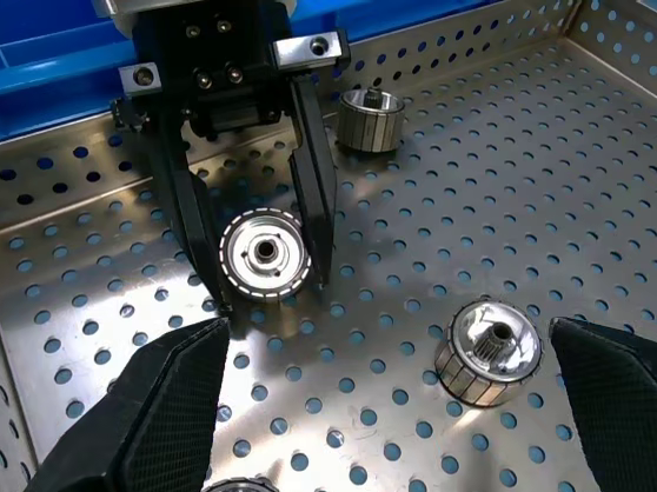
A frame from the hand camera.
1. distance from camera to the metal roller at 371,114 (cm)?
23.1 cm
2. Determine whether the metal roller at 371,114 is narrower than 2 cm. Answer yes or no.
no
